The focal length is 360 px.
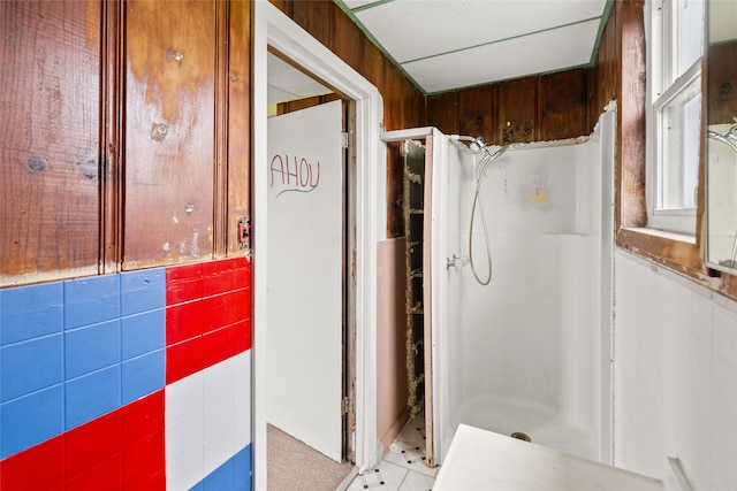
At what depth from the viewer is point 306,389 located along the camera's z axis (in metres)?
1.93

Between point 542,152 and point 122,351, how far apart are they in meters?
2.19

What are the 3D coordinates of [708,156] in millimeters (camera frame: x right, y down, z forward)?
(488, -127, 517)

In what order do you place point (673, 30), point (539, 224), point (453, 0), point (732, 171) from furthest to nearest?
point (539, 224), point (453, 0), point (673, 30), point (732, 171)

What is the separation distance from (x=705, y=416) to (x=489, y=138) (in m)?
1.99

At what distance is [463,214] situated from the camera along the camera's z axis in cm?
231

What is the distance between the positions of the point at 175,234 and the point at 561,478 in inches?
38.9

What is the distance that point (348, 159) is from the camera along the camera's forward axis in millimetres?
1795

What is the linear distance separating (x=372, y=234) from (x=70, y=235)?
48.6 inches

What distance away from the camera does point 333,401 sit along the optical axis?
183cm

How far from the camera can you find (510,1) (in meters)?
1.48

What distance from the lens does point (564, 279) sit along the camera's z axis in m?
2.10

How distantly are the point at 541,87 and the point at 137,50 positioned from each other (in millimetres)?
2142

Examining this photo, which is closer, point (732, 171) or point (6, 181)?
point (732, 171)

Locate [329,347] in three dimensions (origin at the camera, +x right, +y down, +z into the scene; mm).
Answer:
(-195, 519, 1825)

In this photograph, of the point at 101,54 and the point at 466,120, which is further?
the point at 466,120

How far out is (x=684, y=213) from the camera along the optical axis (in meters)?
0.93

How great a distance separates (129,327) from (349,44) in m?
1.41

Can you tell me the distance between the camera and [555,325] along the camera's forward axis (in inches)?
84.3

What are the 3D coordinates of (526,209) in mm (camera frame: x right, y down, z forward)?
(962, -217, 2191)

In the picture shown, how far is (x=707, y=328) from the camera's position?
1.87 feet

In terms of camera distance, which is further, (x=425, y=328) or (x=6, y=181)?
(x=425, y=328)

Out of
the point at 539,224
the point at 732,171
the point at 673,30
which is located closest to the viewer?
the point at 732,171
